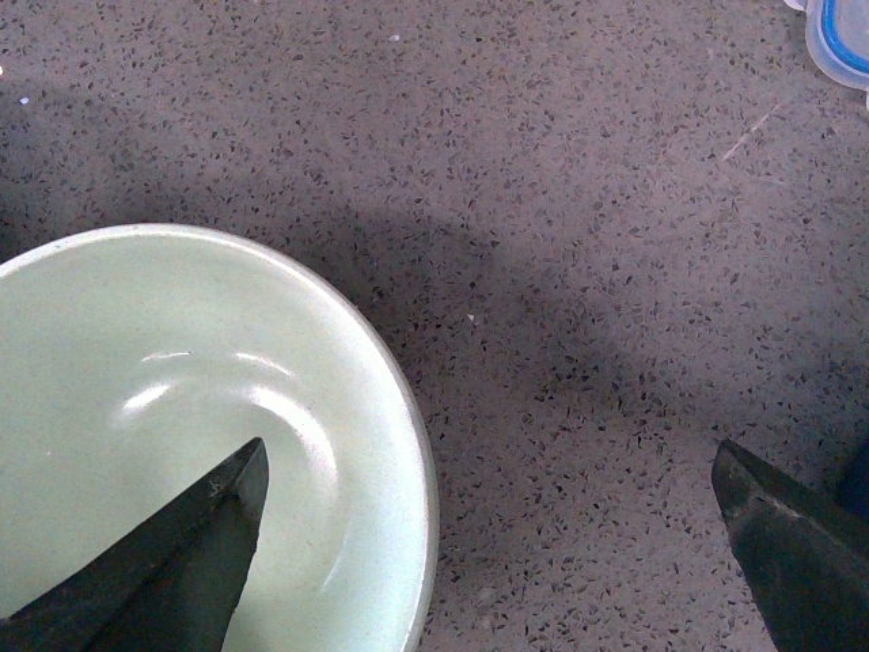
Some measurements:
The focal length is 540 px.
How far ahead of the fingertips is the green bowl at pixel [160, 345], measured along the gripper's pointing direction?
Approx. 6.2 centimeters.
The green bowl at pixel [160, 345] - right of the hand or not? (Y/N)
N.
